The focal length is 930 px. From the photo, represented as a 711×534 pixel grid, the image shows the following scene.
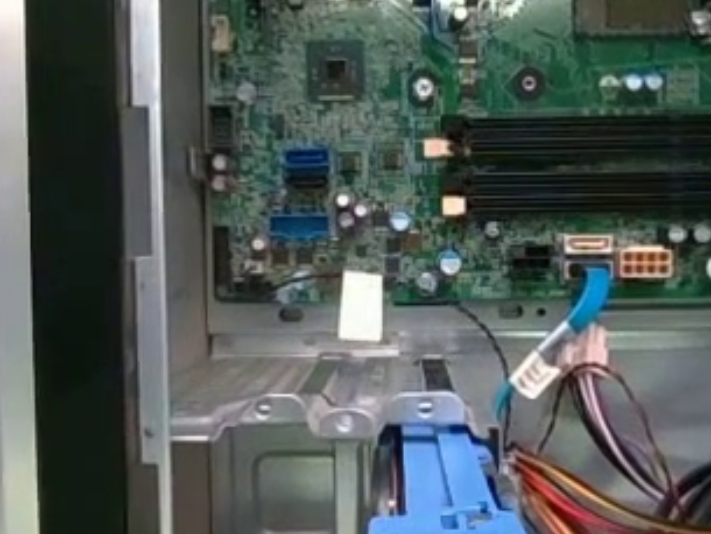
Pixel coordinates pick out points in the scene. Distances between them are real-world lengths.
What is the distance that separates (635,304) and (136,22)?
0.230 m

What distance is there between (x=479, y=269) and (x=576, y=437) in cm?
7.6

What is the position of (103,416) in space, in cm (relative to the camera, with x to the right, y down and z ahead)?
(-5.3, 3.1, 19.4)

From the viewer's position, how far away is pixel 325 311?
1.168 ft

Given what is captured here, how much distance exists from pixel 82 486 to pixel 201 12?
209mm

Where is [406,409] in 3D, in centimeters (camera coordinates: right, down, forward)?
(1.1, 3.2, 20.5)

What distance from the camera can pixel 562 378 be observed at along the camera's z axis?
344mm

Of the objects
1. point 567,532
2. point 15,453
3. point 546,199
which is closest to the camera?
point 567,532

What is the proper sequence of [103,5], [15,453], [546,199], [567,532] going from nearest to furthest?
[103,5] → [567,532] → [546,199] → [15,453]

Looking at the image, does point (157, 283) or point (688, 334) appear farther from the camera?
point (688, 334)

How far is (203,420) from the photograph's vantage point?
21.5cm

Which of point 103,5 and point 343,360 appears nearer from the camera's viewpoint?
point 103,5

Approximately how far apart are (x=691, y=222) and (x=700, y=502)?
10.1cm

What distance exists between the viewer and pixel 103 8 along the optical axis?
191 millimetres

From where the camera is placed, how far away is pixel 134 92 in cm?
19.7

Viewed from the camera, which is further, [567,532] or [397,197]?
[397,197]

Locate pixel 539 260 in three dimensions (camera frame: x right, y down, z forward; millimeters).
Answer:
(67, -3, 335)

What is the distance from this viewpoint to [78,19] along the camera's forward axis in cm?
19.1

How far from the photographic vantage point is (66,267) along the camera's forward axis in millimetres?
193

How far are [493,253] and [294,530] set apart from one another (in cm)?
13.6

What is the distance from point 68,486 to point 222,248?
162 mm

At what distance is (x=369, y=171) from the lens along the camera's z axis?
34.7 cm

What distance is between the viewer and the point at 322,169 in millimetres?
343
